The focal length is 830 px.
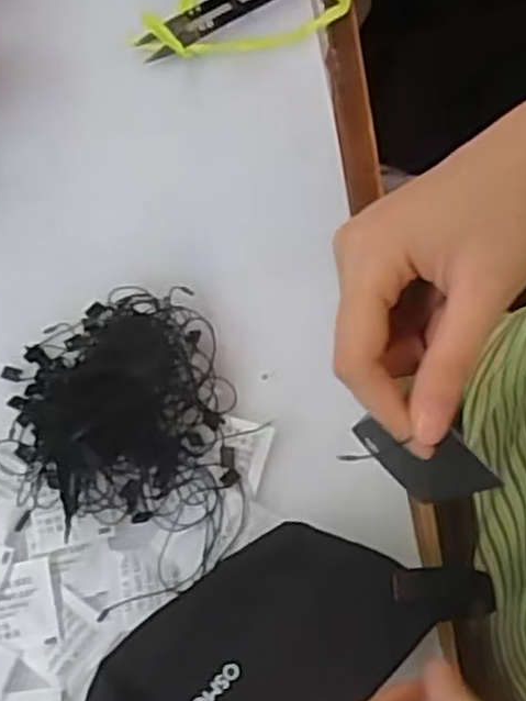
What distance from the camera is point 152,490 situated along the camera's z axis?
1.376 feet

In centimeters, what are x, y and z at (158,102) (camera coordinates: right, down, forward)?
(-5.9, -14.2, 51.2)

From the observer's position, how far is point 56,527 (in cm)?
41.9

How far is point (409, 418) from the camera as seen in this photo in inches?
11.62

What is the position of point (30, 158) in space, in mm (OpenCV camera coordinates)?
(-131, -106, 504)

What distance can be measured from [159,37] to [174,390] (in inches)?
8.58

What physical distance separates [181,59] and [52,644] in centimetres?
33.6

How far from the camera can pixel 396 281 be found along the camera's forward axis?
0.297 meters

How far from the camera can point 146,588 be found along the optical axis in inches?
16.03

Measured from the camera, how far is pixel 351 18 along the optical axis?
1.745 feet

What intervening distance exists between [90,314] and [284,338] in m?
0.105

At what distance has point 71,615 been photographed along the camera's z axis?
1.329 feet

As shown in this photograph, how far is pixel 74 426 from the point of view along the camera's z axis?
392 mm

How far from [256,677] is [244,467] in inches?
4.24

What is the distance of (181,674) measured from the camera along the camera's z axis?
14.41 inches

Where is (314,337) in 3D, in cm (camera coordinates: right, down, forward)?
(2.9, -0.5, 45.7)
